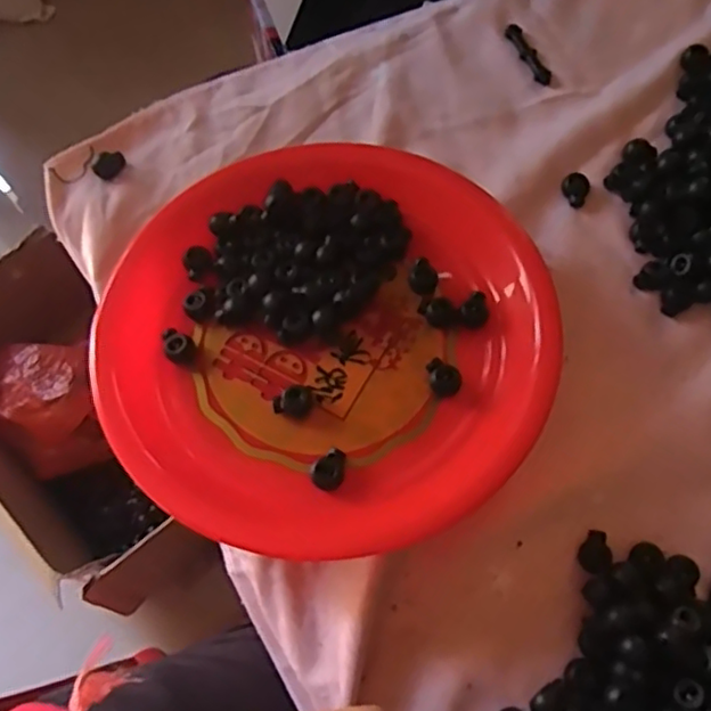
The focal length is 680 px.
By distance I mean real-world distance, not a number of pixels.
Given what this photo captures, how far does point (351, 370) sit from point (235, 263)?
0.102 meters

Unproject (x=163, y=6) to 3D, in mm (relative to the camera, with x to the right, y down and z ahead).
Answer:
(-339, -616, 1202)

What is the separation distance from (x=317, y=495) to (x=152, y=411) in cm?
10.3

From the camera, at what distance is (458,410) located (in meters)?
0.383

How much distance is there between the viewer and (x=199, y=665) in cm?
44.1

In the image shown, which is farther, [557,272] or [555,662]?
[557,272]

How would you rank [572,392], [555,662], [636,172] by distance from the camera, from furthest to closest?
[636,172]
[572,392]
[555,662]

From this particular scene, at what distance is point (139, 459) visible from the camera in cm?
35.0

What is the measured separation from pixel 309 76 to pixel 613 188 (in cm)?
22.9

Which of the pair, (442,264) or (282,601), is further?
(442,264)

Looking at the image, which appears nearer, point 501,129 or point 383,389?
point 383,389

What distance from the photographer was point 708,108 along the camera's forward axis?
470 millimetres

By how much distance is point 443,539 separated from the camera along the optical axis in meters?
0.389

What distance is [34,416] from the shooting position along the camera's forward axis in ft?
2.582

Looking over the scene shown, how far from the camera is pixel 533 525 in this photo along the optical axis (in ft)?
1.280

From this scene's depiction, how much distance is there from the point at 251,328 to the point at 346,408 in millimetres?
77

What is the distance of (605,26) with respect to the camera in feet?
1.660

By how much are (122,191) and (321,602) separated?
0.294 m

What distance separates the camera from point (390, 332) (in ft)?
1.338

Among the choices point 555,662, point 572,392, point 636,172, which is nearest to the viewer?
point 555,662

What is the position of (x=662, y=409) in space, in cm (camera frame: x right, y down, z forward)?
(18.5, 3.3, 41.0)

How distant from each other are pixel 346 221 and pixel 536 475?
0.192 m

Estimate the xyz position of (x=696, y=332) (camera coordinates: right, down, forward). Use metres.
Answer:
(0.212, -0.015, 0.424)
